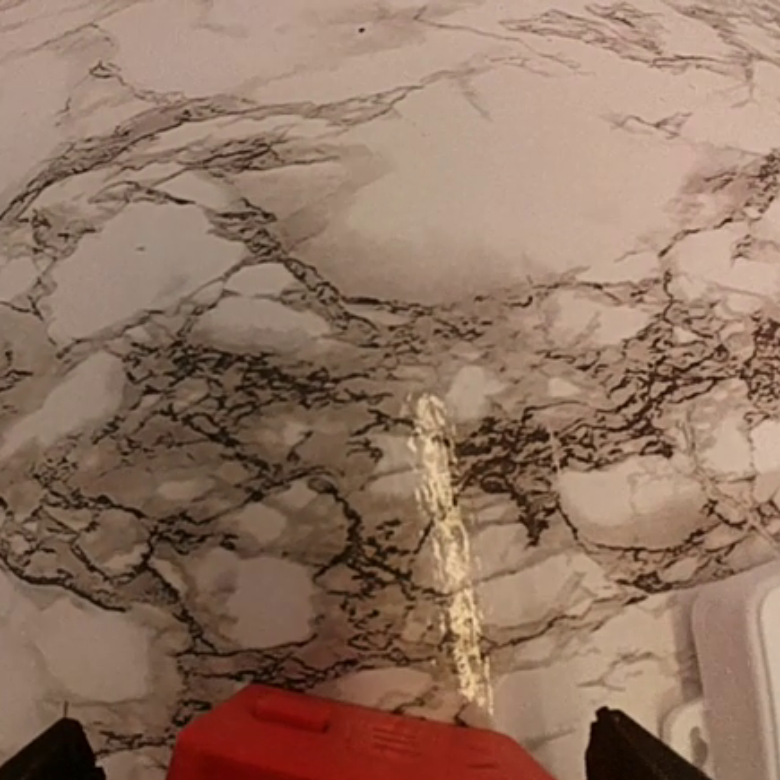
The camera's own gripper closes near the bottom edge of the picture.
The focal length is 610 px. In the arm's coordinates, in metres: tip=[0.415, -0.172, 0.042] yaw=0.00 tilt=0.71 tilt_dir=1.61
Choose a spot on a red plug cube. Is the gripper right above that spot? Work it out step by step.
Red plug cube: pixel (280, 775)
Spot straight below the gripper: (339, 757)
Gap right in the image ≈ -0.006 m
Gap up in the image ≈ 0.004 m
Image right, in the arm's axes = (cos(yaw), sin(yaw)) = (cos(0.00), sin(0.00)) = (1.000, 0.000)
Image up, in the arm's axes = (-sin(yaw), cos(yaw)) = (0.000, 1.000)
Move = gap right × image right + gap up × image up = -0.006 × (1.000, 0.000) + 0.004 × (0.000, 1.000) = (-0.006, 0.004) m
New position = tip + move = (0.415, -0.172) + (-0.006, 0.004) = (0.409, -0.168) m
Distance to move = √((-0.006)² + 0.004²) = 0.007 m
Lined up (within 0.02 m)? 0.007 < 0.02, so yes
